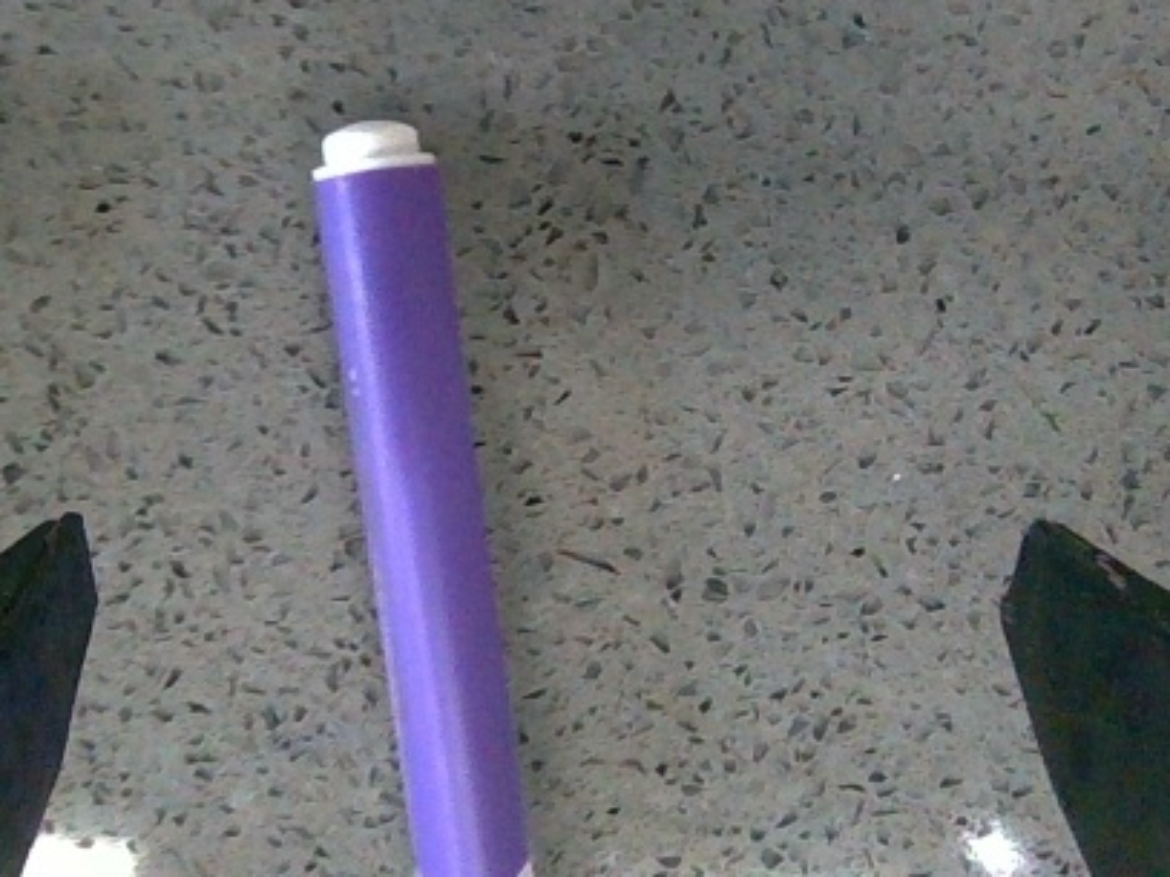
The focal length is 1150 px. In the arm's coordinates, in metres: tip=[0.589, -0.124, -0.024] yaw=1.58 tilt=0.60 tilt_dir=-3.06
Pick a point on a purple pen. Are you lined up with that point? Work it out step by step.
Purple pen: pixel (375, 179)
Going straight down, the gripper lands at: (516, 515)
Error right in the image: about -0.018 m
Error up in the image: about 0.040 m
Image right, in the arm's axes = (cos(yaw), sin(yaw)) = (cos(1.58), sin(1.58)) = (-0.009, 1.000)
Image up, in the arm's axes = (-sin(yaw), cos(yaw)) = (-1.000, -0.009)
Move = error right * image right + error up * image up = -0.018 * (-0.009, 1.000) + 0.040 * (-1.000, -0.009) = (-0.040, -0.018) m
New position = tip + move = (0.589, -0.124) + (-0.040, -0.018) = (0.549, -0.142) m
Distance to move = sqrt((-0.040)^2 + (-0.018)^2) = 0.044 m
Lined up (within 0.02 m)? 0.044 >= 0.02, so no
